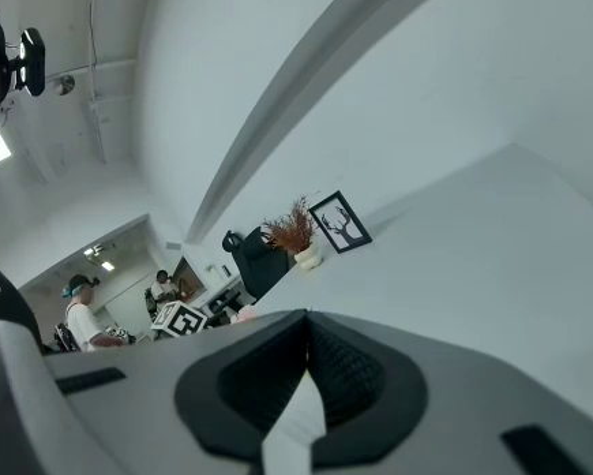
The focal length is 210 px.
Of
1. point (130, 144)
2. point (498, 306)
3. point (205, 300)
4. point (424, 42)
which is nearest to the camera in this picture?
point (498, 306)

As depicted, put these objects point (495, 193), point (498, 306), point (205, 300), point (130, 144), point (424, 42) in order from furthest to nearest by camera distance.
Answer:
point (130, 144), point (205, 300), point (424, 42), point (495, 193), point (498, 306)

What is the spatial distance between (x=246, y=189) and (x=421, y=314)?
1362mm

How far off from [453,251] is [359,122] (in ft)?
2.09

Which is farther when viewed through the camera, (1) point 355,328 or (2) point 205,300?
(2) point 205,300

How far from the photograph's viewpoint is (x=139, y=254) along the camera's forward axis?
371.8 cm

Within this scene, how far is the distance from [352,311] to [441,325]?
191 mm

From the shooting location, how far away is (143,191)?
2.61 metres

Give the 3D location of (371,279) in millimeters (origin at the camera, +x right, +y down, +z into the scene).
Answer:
(172, 99, 458)

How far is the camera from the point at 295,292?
0.70m

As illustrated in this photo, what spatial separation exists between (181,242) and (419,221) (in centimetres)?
296.8

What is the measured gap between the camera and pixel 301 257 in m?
0.79

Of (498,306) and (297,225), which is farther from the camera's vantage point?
(297,225)

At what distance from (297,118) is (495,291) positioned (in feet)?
3.20

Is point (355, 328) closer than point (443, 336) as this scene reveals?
Yes

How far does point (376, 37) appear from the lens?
495 millimetres

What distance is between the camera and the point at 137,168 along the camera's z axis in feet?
8.51

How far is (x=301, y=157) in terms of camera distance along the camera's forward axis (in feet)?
3.25

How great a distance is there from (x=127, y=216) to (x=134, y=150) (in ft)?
3.00

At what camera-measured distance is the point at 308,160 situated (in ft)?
3.20

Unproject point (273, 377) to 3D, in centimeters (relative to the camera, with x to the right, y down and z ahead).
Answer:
(-1.1, 6.4, 8.7)

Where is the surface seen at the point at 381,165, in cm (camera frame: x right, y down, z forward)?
(34.5, -29.1, 76.4)

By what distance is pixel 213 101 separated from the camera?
968 millimetres
